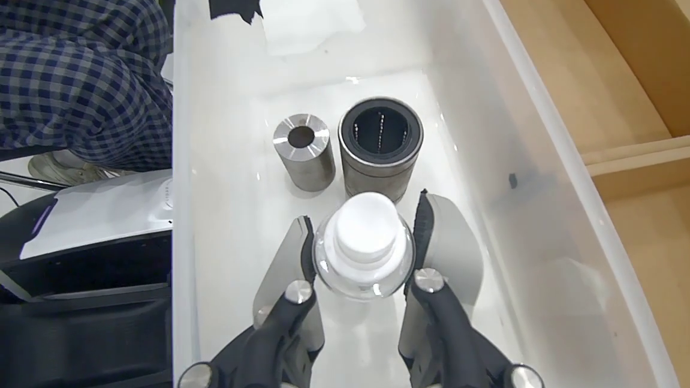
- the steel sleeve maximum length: 59 millimetres
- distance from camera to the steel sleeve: 192 millimetres
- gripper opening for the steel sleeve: 35 millimetres
